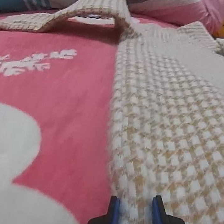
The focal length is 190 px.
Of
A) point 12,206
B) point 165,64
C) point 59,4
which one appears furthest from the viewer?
point 59,4

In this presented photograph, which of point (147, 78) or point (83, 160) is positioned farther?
point (147, 78)

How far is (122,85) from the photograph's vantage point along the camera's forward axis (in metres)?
0.19

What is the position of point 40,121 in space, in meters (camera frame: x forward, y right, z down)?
(0.145, -0.056, 0.005)

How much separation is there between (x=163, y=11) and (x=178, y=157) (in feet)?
2.03

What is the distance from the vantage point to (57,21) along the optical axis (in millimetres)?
313

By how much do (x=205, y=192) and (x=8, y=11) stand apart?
0.70 metres

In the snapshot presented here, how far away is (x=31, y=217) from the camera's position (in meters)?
0.09

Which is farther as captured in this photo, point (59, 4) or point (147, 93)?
point (59, 4)

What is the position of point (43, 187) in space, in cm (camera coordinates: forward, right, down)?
(10.6, -4.2, 4.3)

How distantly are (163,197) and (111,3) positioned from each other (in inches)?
12.51

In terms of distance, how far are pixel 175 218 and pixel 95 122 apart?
93mm

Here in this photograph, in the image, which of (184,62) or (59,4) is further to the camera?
(59,4)

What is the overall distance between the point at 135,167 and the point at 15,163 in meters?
0.08

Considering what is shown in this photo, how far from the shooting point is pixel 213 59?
1.174 ft

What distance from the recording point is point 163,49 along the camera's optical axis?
30.9cm

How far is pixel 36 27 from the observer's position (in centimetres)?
31.3

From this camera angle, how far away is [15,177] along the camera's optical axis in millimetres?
107

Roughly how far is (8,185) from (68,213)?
0.04 m

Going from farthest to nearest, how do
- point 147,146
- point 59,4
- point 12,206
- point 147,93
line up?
point 59,4, point 147,93, point 147,146, point 12,206

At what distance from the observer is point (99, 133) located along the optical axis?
0.14 meters

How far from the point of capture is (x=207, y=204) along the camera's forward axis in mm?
100

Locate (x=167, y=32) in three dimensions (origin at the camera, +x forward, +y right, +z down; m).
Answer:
(0.453, 0.131, -0.208)
